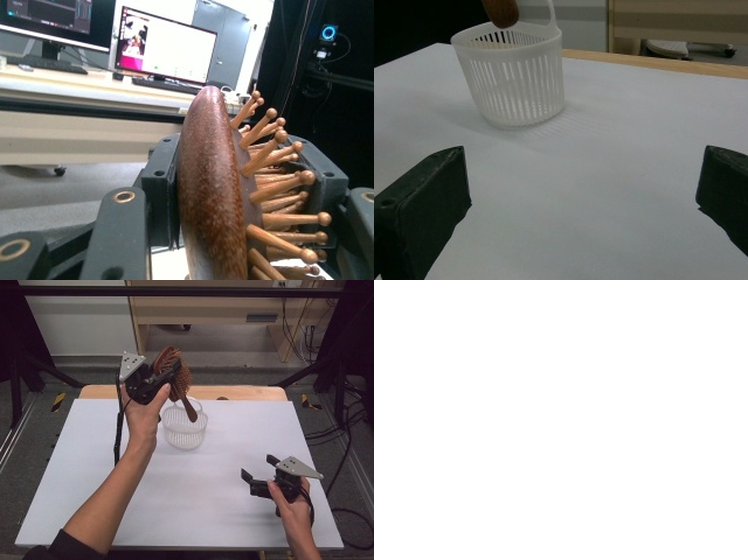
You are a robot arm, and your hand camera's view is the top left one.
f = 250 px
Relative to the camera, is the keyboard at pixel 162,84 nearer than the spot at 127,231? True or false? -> False
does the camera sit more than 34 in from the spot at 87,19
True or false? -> True
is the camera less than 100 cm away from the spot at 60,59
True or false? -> False
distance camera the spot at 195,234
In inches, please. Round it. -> About 3 in.
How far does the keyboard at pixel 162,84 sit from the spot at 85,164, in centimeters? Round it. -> approx 88 cm
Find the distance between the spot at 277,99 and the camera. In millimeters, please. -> Maybe 1325 mm.
